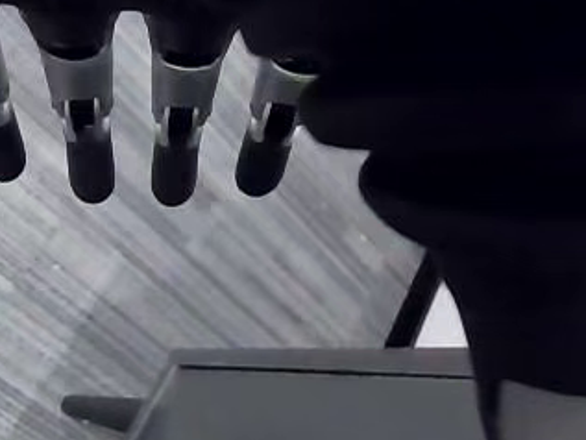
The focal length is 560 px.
Seen from the camera, of pixel x=488, y=344 and pixel x=24, y=183 the further one is pixel x=24, y=183.
Of pixel x=193, y=339 and pixel x=65, y=374, the more distant from the viewpoint is pixel x=193, y=339.
The photo places pixel x=466, y=315 at a depth of 3.0 inches.
The nearer to the camera, of pixel x=98, y=143 and pixel x=298, y=204, is pixel x=98, y=143.
